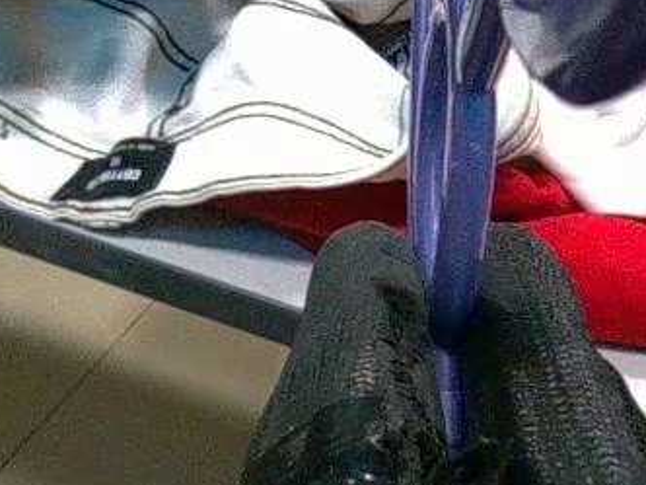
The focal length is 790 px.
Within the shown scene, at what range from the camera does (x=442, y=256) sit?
0.08 m

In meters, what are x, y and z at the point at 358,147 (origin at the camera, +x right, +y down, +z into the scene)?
(0.010, -0.027, 0.223)

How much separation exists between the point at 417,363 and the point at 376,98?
0.18 metres

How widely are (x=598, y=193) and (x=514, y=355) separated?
20.1cm

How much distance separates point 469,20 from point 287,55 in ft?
0.62

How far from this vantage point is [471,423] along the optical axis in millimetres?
67

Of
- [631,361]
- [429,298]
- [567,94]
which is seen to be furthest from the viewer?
[631,361]

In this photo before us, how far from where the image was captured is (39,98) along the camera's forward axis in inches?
10.76

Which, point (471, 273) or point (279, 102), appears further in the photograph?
point (279, 102)

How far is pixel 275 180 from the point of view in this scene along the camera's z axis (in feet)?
0.73

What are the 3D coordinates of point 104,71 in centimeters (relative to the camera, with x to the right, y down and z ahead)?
(-7.8, -6.1, 28.1)

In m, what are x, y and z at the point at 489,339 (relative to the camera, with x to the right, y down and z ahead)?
(0.015, 0.009, 0.070)

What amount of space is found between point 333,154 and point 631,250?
9.8 centimetres

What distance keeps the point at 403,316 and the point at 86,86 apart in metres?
0.24

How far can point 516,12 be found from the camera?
0.06 meters

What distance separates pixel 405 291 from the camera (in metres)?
0.07

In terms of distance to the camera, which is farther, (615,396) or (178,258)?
(178,258)

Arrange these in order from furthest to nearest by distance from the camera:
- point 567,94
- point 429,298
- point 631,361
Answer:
1. point 631,361
2. point 429,298
3. point 567,94

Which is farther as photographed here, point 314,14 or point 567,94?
point 314,14

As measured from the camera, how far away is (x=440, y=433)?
0.202ft

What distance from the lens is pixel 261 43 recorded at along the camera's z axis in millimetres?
260

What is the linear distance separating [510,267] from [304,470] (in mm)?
32

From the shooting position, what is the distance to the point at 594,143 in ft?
0.86
